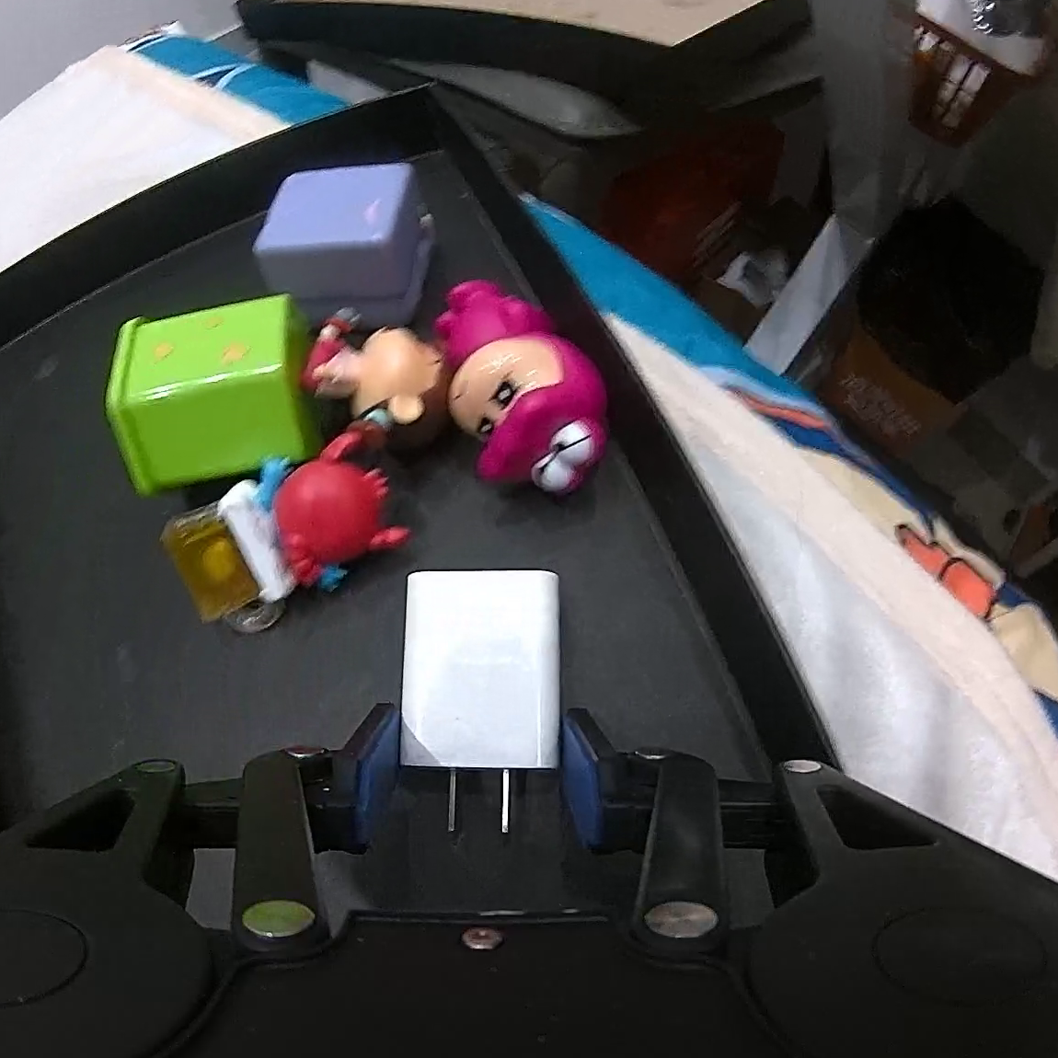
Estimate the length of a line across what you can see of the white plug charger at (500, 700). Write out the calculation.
Actual size ≈ 3.2 cm
Edge pixels: (401, 697), (561, 702)
Apparent size = √((561 − 401)² + (702 − 697)²) = 160 px
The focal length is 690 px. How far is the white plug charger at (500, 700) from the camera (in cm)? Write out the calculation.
Depth = focal length × actual size / apparent size = 690 × 3.2 / 160 = 13.8 cm
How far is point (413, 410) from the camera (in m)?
0.165
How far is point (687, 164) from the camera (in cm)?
40.5
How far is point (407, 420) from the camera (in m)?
0.165
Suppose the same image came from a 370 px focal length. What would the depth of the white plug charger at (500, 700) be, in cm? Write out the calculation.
Depth = focal length × actual size / apparent size = 370 × 3.2 / 160 = 7.4 cm
